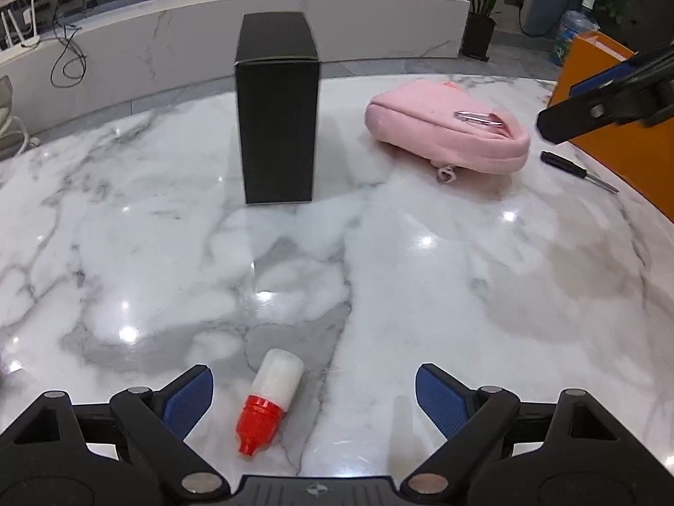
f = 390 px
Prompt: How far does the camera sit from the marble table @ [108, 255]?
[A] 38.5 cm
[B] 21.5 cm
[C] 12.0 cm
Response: [B] 21.5 cm

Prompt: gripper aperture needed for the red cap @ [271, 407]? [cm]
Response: 1.7 cm

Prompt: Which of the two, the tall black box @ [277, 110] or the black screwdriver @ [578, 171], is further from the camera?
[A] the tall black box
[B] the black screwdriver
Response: [B] the black screwdriver

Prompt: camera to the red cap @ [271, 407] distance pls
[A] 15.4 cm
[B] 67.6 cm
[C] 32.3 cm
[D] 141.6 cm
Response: [A] 15.4 cm

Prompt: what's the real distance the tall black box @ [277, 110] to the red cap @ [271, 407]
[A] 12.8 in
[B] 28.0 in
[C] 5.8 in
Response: [C] 5.8 in

